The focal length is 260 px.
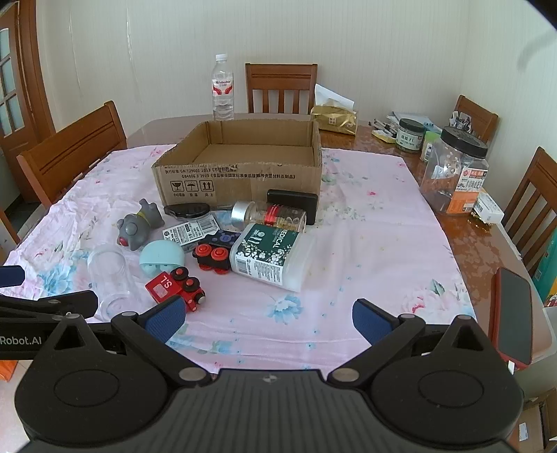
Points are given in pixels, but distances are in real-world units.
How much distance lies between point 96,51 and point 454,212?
2.037 metres

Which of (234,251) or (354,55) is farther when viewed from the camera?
(354,55)

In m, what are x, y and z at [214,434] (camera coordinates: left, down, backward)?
(0.010, 0.036, -0.037)

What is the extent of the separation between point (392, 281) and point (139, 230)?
1.099 feet

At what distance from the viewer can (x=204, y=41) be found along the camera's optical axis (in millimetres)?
1120

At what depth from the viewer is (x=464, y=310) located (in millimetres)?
246

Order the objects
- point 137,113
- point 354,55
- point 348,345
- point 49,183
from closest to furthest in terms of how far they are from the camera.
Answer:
1. point 348,345
2. point 49,183
3. point 354,55
4. point 137,113

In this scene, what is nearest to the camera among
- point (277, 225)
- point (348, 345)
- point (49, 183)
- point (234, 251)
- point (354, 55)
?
point (348, 345)

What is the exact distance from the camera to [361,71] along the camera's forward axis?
1.168 metres

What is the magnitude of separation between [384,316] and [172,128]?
2.679ft

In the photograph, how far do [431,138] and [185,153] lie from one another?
1.850ft

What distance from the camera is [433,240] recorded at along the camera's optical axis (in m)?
0.338

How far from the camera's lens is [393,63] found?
43.23 inches

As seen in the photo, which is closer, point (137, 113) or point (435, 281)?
point (435, 281)

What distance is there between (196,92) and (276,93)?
48.5cm

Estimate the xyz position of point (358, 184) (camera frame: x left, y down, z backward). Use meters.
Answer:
(-0.165, -0.101, -0.453)

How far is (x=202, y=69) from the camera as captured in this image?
4.041ft

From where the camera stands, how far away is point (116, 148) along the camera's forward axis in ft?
2.152

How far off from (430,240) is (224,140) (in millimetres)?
472

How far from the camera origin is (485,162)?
0.316m

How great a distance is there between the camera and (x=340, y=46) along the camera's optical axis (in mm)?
1086

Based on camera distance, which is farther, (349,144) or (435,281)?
(349,144)

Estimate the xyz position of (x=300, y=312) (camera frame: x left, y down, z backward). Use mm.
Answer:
(-32, 76, -263)
